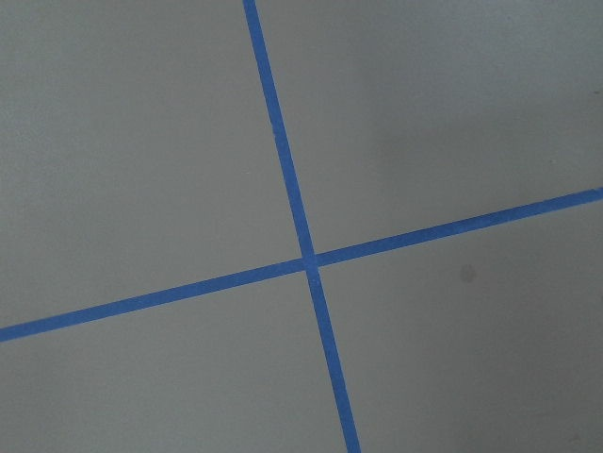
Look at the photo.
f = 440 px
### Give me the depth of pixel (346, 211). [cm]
Pixel (346, 211) sits 34.8 cm from the camera.

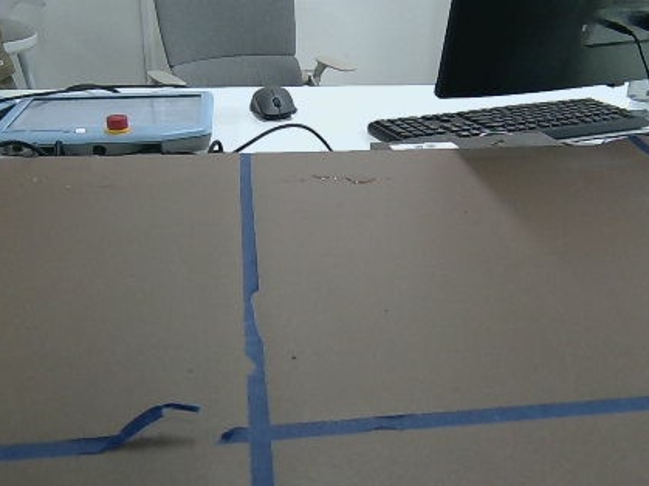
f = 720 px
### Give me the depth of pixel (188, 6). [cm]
Pixel (188, 6) sits 204.2 cm from the camera.

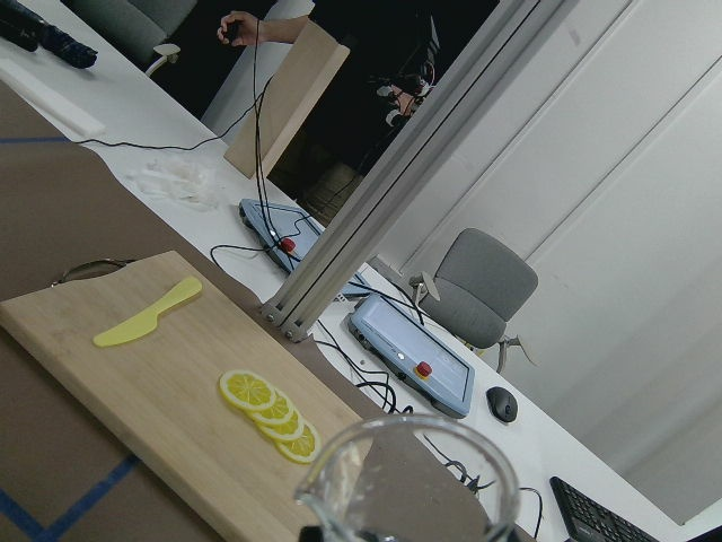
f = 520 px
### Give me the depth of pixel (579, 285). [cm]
Pixel (579, 285) sits 247.2 cm from the camera.

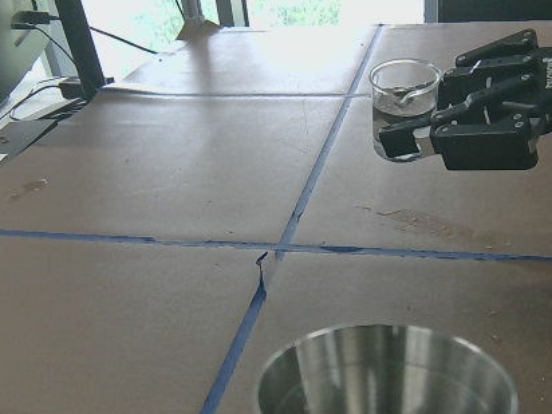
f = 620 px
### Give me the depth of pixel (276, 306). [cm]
Pixel (276, 306) sits 50.8 cm from the camera.

